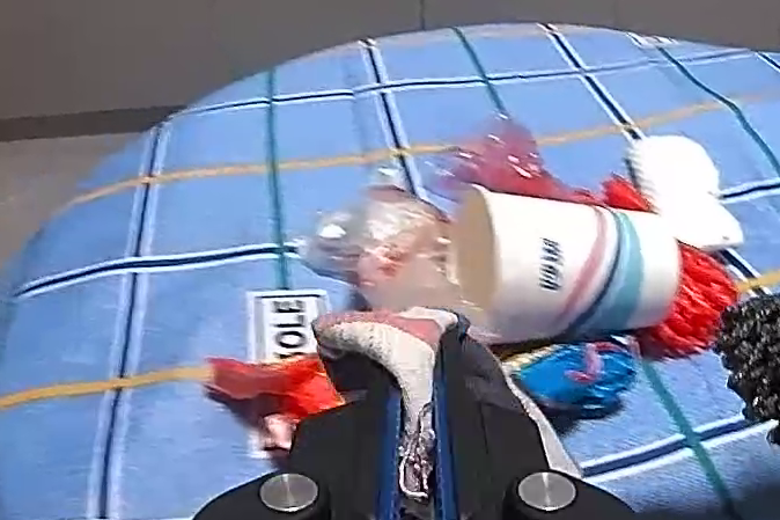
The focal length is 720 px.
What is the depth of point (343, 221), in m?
0.352
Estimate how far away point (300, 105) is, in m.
0.500
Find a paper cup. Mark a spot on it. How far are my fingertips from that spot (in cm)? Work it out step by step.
Where the fingertips would meet: at (409, 363), depth ≈ 13.1 cm
Paper cup: at (541, 271), depth ≈ 27.0 cm
Forward = object depth − fingertip depth = 27.0 − 13.1 = 13.9 cm
Right of the fingertips ≈ 5.0 cm
Down from the fingertips ≈ 0.1 cm
Distance = √(forward² + right² + down²) = √(13.9² + 5.0² + 0.1²) = 14.8 cm
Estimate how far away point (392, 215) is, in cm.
33.2
